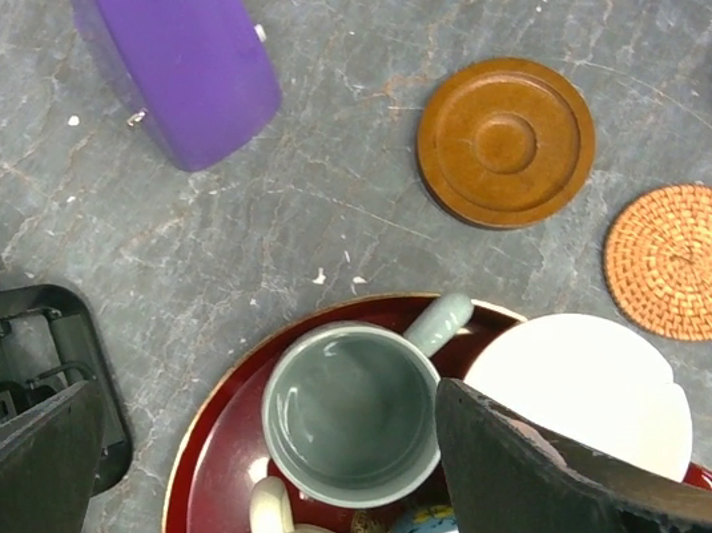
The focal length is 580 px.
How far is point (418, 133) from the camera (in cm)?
36.6
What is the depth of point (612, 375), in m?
0.286
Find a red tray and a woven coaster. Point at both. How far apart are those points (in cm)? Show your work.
Red tray: at (224, 464), depth ≈ 37.1 cm
Woven coaster: at (690, 251), depth ≈ 35.2 cm
Gap across the image ≈ 31.9 cm
Depth gap = 37.1 - 35.2 = 1.9 cm
Straight-line distance = sqrt(gap across the image^2 + depth gap^2) = sqrt(31.9^2 + 1.9^2) = 32.0 cm
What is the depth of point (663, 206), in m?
0.356
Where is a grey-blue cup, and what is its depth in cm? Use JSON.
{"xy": [353, 382], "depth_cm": 36.1}
